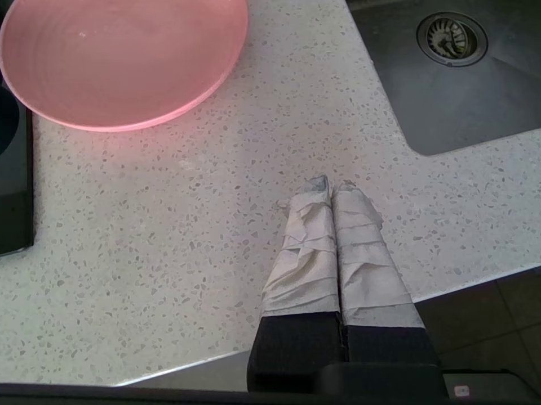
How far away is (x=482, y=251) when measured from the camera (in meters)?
0.251

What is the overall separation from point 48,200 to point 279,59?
0.718 feet

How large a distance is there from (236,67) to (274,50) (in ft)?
0.120

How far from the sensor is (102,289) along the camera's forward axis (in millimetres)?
264

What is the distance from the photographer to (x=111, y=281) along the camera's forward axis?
0.265m

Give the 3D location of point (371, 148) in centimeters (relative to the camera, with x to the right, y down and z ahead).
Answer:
(8.0, -4.3, 28.3)

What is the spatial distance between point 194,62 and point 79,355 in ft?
0.781

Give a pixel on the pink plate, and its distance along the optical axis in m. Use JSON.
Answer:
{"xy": [120, 58], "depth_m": 0.320}

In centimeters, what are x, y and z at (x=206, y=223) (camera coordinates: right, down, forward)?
(-4.7, 1.5, 27.4)

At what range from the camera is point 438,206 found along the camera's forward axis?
0.865 feet

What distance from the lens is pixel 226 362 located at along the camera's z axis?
0.798 ft

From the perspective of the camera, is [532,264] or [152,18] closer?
[532,264]

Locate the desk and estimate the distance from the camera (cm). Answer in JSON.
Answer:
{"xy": [183, 237], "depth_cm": 27.2}

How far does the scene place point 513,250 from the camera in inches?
9.81

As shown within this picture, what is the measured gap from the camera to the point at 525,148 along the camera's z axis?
0.890ft

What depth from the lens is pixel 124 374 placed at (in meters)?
0.244

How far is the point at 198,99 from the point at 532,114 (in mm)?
265

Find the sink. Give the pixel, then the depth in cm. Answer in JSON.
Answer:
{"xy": [493, 79], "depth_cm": 29.7}
